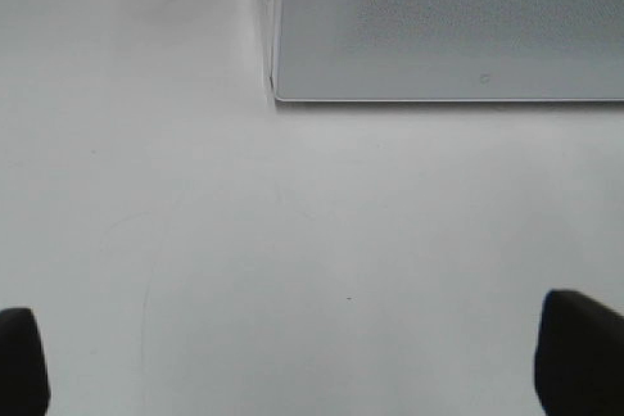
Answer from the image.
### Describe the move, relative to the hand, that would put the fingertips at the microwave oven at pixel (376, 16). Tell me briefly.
About 0.068 meters to the right, 0.042 meters up and 0.394 meters forward.

